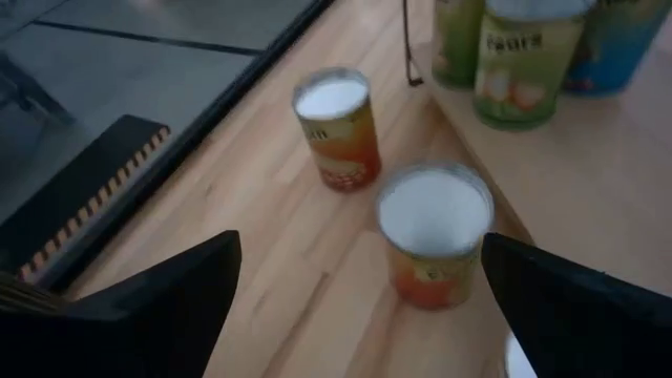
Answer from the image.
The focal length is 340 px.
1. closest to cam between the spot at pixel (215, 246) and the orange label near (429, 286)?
The spot at pixel (215, 246).
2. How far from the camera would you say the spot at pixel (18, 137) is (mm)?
Approximately 2268 mm.
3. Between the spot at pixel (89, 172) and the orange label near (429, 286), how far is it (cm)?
Approximately 224.8 cm.
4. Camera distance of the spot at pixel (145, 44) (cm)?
Approximately 280.9 cm.
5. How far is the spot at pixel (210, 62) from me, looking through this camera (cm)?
Approximately 238.5 cm.
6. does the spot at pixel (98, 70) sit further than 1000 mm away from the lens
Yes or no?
Yes.
